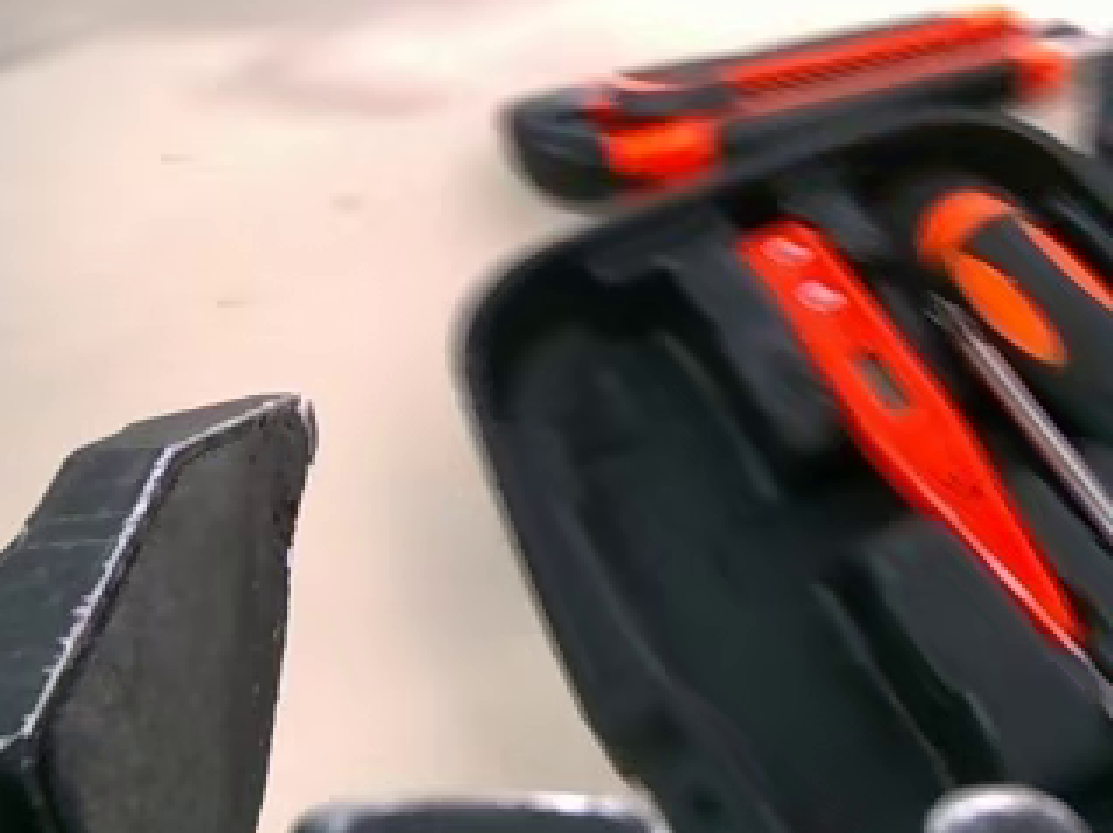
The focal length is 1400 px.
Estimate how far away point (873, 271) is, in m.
0.29
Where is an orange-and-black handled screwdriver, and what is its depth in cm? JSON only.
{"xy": [631, 131], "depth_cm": 32.6}
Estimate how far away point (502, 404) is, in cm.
26.5
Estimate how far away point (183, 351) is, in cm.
30.4
